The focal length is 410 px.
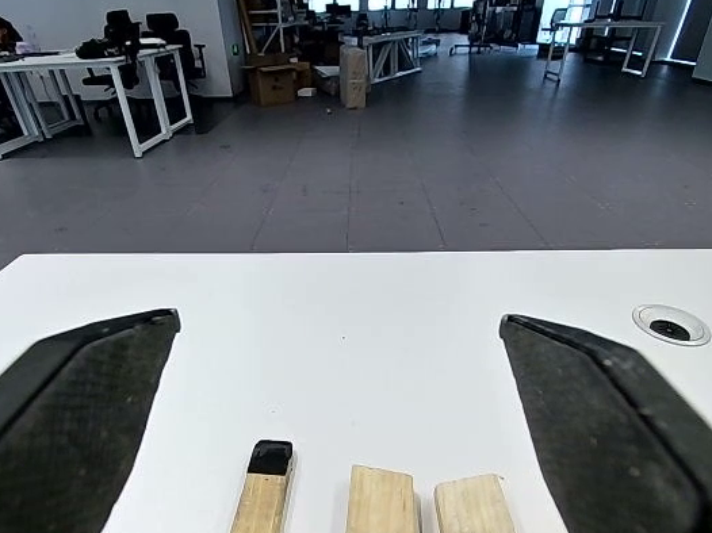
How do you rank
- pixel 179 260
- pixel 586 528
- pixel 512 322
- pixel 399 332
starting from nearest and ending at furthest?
pixel 586 528, pixel 512 322, pixel 399 332, pixel 179 260

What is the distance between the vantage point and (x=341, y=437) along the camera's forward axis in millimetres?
269

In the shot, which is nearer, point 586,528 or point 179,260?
point 586,528

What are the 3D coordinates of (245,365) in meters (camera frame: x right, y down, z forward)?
(-0.091, 0.082, 0.330)

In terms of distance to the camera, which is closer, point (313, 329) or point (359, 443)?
point (359, 443)

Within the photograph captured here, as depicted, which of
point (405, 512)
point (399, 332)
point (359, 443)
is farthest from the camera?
point (399, 332)

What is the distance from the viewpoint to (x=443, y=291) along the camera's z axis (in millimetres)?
416

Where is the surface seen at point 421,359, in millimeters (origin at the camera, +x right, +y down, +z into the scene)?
(54, 77, 333)

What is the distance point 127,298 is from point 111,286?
0.037 meters

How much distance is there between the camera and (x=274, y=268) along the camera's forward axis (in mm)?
458

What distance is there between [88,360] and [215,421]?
24.4 centimetres

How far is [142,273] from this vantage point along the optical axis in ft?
1.492

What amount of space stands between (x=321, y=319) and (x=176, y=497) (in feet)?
0.610

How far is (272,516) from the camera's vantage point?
21.5cm

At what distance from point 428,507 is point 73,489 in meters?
0.219

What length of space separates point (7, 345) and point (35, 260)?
16.4 cm

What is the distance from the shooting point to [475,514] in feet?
0.667

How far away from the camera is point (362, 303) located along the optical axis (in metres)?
0.400

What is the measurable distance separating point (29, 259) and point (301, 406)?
0.415 m

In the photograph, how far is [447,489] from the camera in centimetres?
21.6

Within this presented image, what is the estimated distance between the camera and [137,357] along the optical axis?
0.079 metres

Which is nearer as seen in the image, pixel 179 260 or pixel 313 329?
pixel 313 329

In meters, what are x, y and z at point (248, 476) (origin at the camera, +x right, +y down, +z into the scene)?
(-0.065, 0.126, 0.234)
